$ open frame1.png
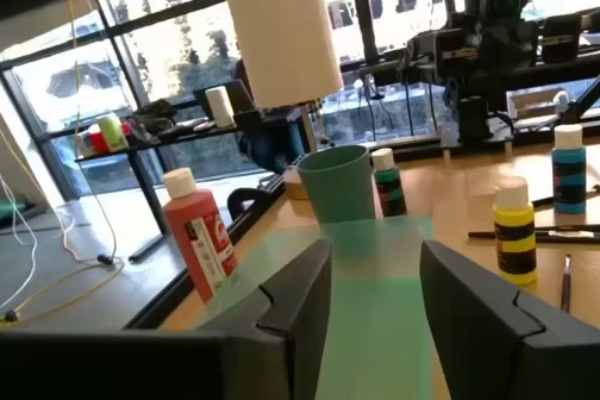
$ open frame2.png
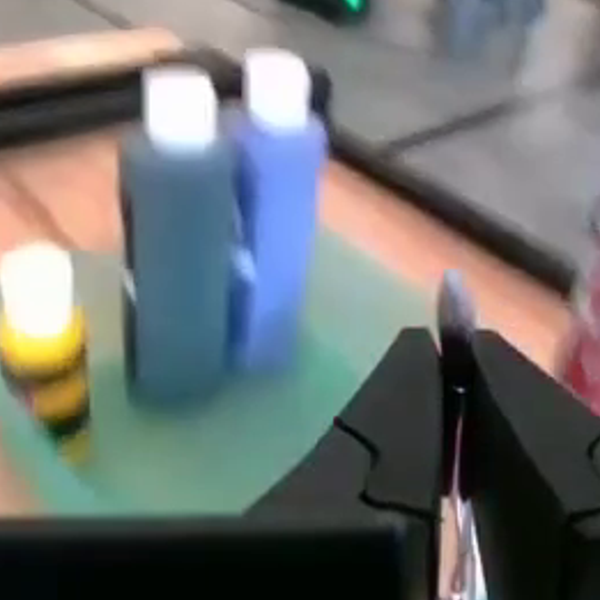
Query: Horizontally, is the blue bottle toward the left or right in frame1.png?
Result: right
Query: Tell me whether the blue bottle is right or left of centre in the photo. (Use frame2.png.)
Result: left
